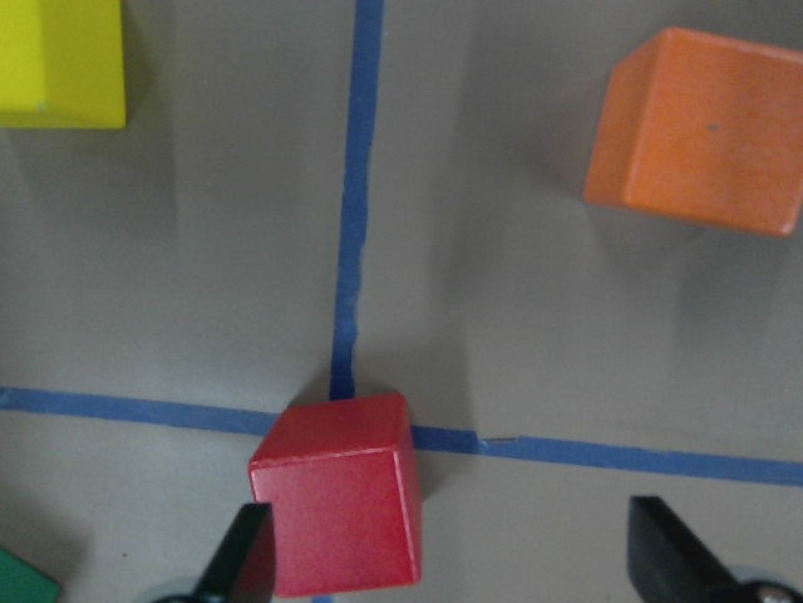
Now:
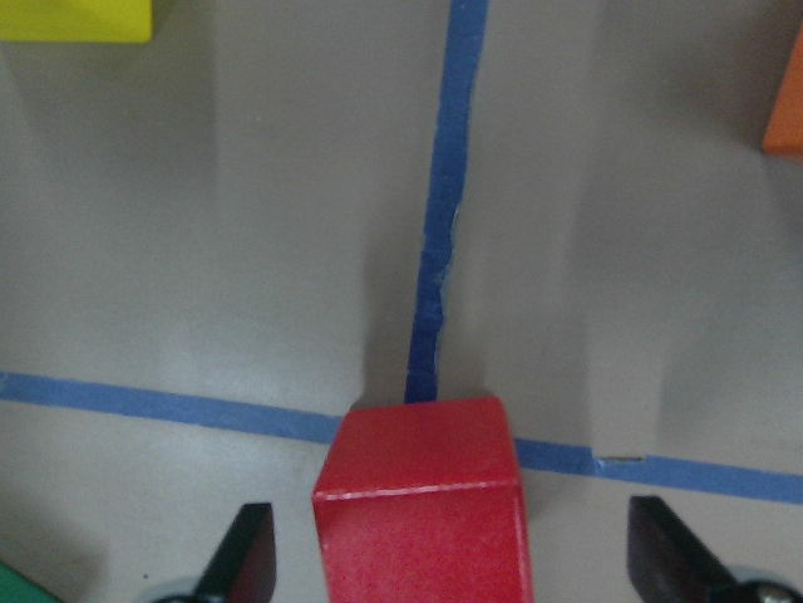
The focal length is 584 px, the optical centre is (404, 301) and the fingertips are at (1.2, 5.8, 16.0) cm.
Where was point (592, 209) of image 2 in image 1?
[463, 247]
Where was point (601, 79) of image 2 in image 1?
[461, 151]
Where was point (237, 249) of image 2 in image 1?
[195, 284]
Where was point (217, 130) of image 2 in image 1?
[177, 193]
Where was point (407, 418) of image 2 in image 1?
[329, 411]
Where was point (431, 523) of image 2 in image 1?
[335, 482]
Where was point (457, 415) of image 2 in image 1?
[367, 406]
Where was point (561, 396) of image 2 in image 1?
[450, 391]
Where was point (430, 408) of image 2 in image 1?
[349, 403]
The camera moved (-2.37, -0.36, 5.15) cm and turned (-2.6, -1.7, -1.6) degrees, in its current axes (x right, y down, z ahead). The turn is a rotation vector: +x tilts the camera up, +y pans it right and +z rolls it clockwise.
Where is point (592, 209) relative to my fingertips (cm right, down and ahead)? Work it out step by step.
Same point in image 1: (463, 247)
Lens distortion: small
Without the rotation = (463, 247) rotated by (2.6, 1.7, 1.6) degrees = (483, 222)
Shift in x = 483 − 592 = -109 px
Pixels from centre = 483 − 404 = 79 px
Depth = (focal length × move right − pixels from centre × move ahead) ÷ shift = (584 × (-2.37) − 79 × 5.15) ÷ (-109) = (-1384.08 − 406.85) ÷ (-109) = -1790.93 ÷ (-109) = 16.4 cm
Right of the camera = (x − centre x) × depth ÷ focal length = (592 − 404) × 16.4 ÷ 584 = 5.3 cm
Down from the camera = (y − centre y) × depth ÷ focal length = (209 − 301) × 16.4 ÷ 584 = -2.6 cm
From the fingertips = (right, down, depth) − fingertips = (5.3, -2.6, 16.4) − (1.2, 5.8, 16.0) = (4.1, -8.4, 0.4) cm
Is that point where the fingertips would close? no
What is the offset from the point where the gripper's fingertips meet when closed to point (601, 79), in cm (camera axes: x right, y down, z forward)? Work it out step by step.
Same point in image 1: (461, 151)
Lens distortion: small
Without the rotation = (461, 151) rotated by (2.6, 1.7, 1.6) degrees = (484, 124)
Shift in x = 484 − 601 = -117 px
Pixels from centre = 484 − 404 = 80 px
Depth = (focal length × move right − pixels from centre × move ahead) ÷ shift = (584 × (-2.37) − 80 × 5.15) ÷ (-117) = (-1384.08 − 412) ÷ (-117) = -1796.08 ÷ (-117) = 15.4 cm
Right of the camera = (x − centre x) × depth ÷ focal length = (601 − 404) × 15.4 ÷ 584 = 5.2 cm
Down from the camera = (y − centre y) × depth ÷ focal length = (79 − 301) × 15.4 ÷ 584 = -5.9 cm
From the fingertips = (right, down, depth) − fingertips = (5.2, -5.9, 15.4) − (1.2, 5.8, 16.0) = (4.0, -11.7, -0.6) cm
Is that point where the fingertips would close? no
